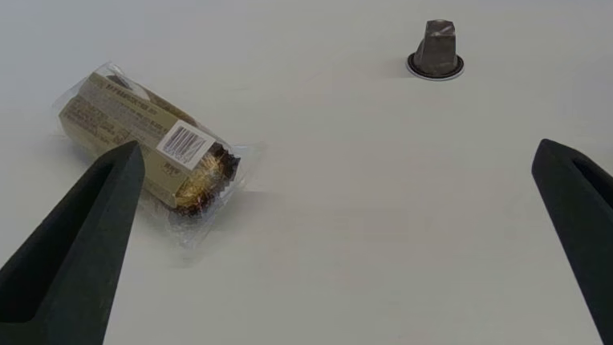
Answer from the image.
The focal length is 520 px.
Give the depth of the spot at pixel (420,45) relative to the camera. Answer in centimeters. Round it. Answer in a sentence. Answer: Looking through the camera, the spot at pixel (420,45) is about 32 cm away.
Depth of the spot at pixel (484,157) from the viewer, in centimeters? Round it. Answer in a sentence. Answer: The camera sees the spot at pixel (484,157) at a depth of 26 cm.
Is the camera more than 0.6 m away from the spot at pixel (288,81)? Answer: No.
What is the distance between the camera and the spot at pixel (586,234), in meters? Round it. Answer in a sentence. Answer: Seen from the camera, the spot at pixel (586,234) lies at a depth of 0.10 m.
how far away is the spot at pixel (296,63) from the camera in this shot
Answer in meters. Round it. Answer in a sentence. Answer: The distance between the lens and the spot at pixel (296,63) is 0.34 m.
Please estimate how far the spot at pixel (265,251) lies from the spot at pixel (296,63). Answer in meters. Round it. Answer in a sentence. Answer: The actual distance between the spot at pixel (265,251) and the spot at pixel (296,63) is close to 0.16 m.
